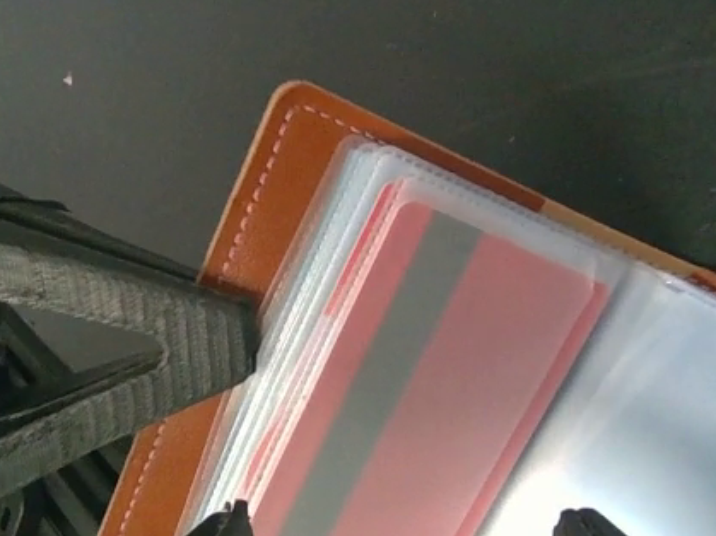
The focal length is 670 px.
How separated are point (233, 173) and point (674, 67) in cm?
14.7

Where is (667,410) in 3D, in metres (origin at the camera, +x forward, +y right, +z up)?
(0.127, 0.061, -0.028)

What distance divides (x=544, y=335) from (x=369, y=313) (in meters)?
0.04

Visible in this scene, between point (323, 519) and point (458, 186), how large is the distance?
2.77 inches

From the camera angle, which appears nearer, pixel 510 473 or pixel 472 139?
pixel 510 473

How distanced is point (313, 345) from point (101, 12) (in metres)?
0.26

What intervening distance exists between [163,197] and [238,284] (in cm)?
14.8

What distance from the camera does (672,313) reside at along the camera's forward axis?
0.13 meters

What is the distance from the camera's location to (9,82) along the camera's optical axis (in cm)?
36.5

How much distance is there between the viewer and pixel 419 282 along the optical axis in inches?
4.76

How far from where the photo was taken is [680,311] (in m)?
0.13

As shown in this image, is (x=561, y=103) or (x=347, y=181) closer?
(x=347, y=181)

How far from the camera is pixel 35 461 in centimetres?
11.9

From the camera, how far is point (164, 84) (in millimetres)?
275

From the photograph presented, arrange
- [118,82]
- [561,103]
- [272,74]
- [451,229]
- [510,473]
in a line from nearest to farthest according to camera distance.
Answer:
[451,229]
[510,473]
[561,103]
[272,74]
[118,82]

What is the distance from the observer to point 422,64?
0.20m

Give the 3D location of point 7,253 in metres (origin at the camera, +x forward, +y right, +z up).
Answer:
(0.111, -0.057, 0.002)

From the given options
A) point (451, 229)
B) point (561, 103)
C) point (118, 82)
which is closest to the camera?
point (451, 229)

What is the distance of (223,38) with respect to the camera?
0.26 metres

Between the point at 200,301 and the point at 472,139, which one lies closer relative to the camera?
the point at 200,301

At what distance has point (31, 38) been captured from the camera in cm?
35.6

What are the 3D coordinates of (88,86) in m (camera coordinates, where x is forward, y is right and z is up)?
(0.313, -0.122, 0.082)

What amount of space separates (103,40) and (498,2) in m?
0.20
